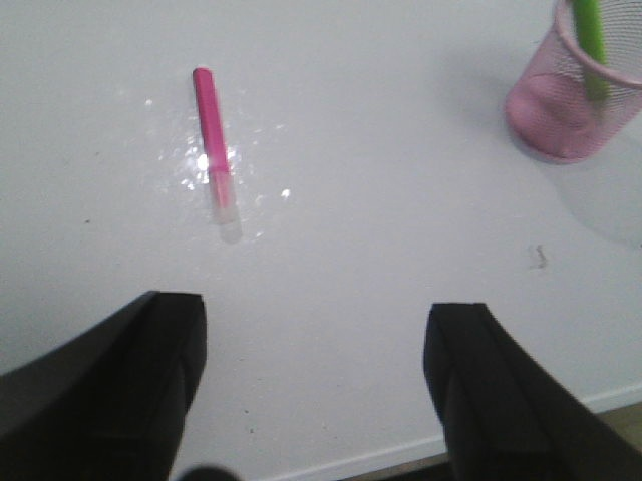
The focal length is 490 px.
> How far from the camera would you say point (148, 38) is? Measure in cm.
40.7 centimetres
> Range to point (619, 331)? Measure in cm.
32.6 centimetres
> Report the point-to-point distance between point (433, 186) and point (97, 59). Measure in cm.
28.4 centimetres
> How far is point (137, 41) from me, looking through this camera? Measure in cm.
40.6 centimetres
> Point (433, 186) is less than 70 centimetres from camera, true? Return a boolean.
true
